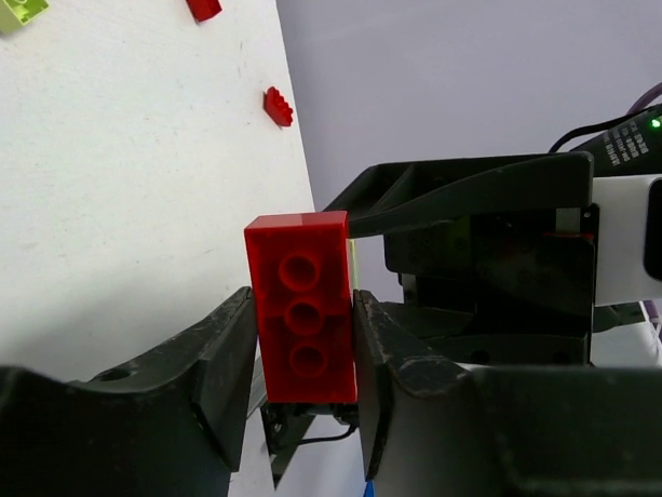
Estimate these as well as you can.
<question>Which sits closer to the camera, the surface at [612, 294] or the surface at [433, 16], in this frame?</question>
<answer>It looks like the surface at [612, 294] is nearer.</answer>
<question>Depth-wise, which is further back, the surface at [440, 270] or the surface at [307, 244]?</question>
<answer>The surface at [440, 270], I'd say.</answer>
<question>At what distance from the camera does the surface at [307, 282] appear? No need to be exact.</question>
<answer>About 135 millimetres.</answer>
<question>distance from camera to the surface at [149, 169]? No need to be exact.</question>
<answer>It's roughly 392 millimetres from the lens.</answer>
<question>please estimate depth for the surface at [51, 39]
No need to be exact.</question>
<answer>Close to 306 millimetres.</answer>
